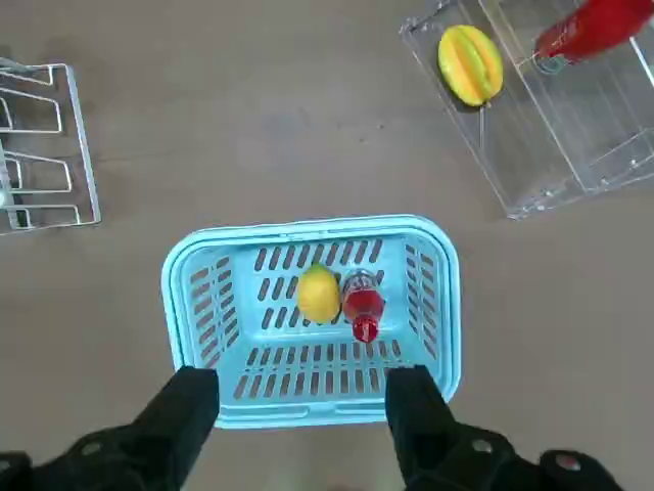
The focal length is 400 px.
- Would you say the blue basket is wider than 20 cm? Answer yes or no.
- Yes
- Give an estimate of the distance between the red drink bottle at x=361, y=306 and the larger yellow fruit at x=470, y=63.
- Roughly 33.0 cm in a straight line.
